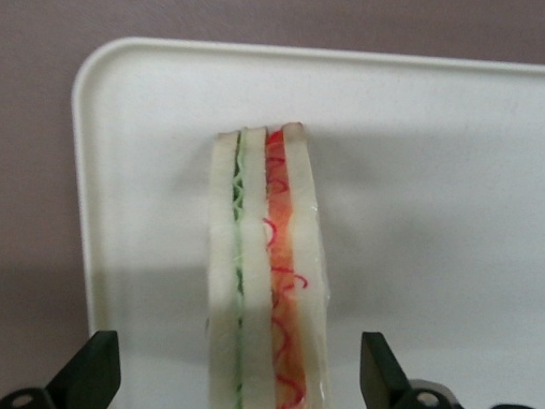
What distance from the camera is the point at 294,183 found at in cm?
17.3

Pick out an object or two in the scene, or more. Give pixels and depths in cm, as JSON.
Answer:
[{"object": "sandwich", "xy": [266, 285], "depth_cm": 15.5}, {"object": "cream tray", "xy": [443, 210], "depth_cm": 24.1}]

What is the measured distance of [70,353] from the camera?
264 millimetres

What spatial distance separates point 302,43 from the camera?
21.5cm

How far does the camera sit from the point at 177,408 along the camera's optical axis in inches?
10.80

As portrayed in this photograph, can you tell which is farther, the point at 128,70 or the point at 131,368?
the point at 131,368

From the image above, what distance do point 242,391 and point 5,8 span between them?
0.701 feet

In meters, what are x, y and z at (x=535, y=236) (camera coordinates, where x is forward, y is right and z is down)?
(0.248, 0.158, 0.019)

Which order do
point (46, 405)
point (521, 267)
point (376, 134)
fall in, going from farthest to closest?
point (521, 267) > point (376, 134) > point (46, 405)

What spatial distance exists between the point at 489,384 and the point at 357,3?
254 millimetres

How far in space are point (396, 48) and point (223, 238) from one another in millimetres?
138

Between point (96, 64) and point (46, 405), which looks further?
point (96, 64)

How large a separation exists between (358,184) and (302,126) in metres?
0.047

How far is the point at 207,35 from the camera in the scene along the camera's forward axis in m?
0.213

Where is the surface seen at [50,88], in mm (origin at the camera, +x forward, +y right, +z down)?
(218, -117, -61)

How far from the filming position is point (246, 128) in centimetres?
22.4

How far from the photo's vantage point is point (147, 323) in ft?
0.840

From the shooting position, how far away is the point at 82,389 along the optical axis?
0.121 meters
